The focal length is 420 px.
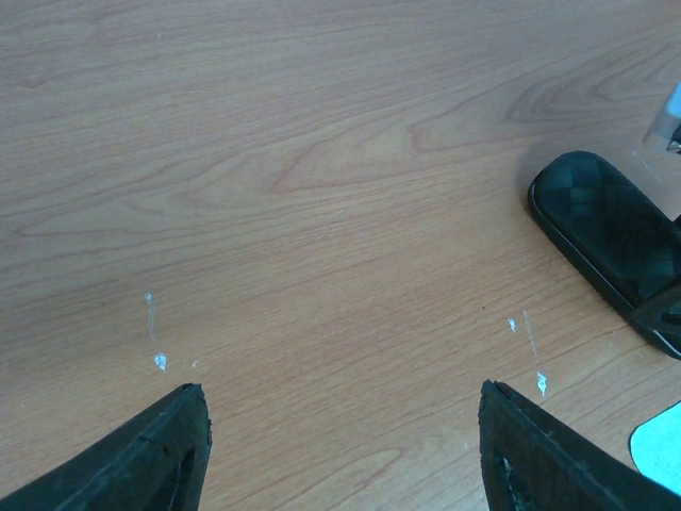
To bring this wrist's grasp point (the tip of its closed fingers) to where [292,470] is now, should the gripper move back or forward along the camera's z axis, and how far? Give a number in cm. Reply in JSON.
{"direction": "forward", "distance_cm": 11.0}

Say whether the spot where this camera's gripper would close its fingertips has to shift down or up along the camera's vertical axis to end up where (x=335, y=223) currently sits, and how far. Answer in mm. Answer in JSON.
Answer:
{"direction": "up", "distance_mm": 56}

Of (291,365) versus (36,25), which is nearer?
(291,365)

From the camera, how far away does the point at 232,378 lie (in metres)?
0.213

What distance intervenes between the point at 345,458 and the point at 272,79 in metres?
0.241

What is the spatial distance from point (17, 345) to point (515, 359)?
0.269m

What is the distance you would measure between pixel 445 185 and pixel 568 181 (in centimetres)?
8.1

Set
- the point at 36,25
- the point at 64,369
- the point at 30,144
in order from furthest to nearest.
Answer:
the point at 36,25 → the point at 30,144 → the point at 64,369

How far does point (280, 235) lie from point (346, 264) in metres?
0.043

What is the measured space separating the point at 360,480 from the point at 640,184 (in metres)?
0.313

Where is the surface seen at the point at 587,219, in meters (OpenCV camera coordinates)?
(0.165, -0.024, 0.272)

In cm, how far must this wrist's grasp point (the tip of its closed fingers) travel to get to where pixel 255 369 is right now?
13.2

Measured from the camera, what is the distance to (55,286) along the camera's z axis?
0.209 m

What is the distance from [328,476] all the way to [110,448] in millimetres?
169

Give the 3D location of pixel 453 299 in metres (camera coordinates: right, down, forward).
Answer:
(0.072, 0.026, 0.258)

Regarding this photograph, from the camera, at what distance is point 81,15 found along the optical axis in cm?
26.6

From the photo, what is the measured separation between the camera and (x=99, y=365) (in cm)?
20.1

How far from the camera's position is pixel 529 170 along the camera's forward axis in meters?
0.309

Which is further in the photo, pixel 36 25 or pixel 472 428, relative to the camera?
pixel 36 25

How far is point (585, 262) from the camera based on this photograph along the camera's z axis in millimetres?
276

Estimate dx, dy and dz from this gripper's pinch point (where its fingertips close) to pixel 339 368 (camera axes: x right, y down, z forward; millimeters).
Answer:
(0, 26, 133)

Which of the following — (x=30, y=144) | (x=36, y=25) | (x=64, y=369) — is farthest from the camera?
(x=36, y=25)

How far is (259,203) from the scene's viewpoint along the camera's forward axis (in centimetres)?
25.0

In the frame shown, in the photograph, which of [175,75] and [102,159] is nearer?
[102,159]

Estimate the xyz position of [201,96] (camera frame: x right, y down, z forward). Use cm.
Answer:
(-8.7, -10.3, 26.7)

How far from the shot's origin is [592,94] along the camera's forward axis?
35.6cm

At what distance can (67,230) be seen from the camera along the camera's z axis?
0.219 m
